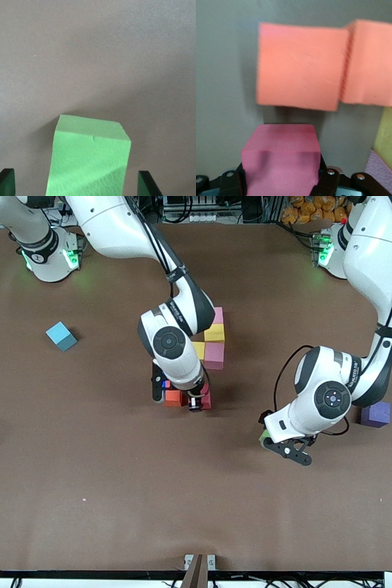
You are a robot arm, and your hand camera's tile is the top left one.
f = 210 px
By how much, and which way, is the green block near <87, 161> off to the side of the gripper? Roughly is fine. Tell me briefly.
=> Probably 9 millimetres right.
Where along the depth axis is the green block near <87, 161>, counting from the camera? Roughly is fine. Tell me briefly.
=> 145 millimetres from the camera.
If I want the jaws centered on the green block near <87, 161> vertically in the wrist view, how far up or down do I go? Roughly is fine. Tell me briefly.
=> Looks like 23 millimetres up.
